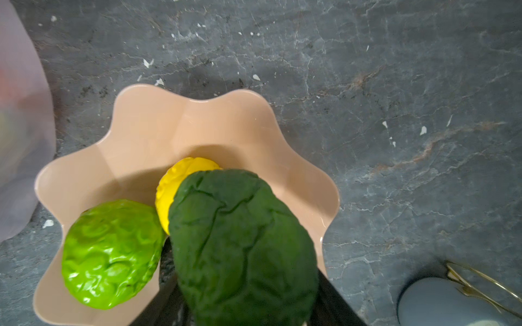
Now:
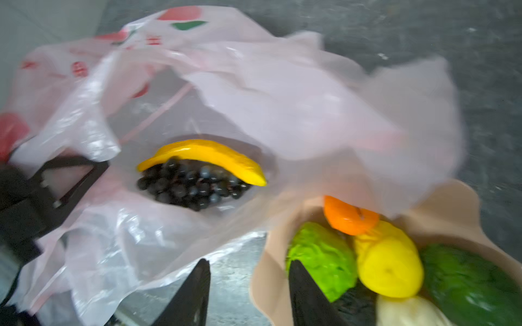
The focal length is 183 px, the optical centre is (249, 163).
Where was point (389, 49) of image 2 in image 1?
out of view
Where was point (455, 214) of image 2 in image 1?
[266, 133]
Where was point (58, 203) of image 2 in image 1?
out of view
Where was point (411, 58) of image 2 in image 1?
out of view
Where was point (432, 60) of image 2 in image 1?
out of view
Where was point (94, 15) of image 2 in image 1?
out of view
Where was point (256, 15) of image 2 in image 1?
out of view
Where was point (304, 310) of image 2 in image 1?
on the gripper
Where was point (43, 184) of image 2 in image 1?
out of view
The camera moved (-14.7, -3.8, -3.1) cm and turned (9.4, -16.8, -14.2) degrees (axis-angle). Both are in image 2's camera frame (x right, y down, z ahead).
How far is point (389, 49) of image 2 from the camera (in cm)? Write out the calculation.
In image 1: out of view, so can't triangulate
Depth by eye: about 27.4 cm
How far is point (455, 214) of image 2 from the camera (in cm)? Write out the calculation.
In image 1: (266, 133)
Lens distortion: small
Without the rotation = (266, 133) rotated by (-9.4, 16.8, 14.2) degrees = (326, 174)
Disparity in x = 326 - 455 = -129 px
Pixels from centre = 326 - 249 = 77 px
Depth = (focal length * move right - pixels from centre * move ahead) / disparity = (183 * (-14.7) - 77 * (-3.1)) / (-129) = (-2690.1 - (-238.7)) / (-129) = -2451.4 / (-129) = 19.0 cm
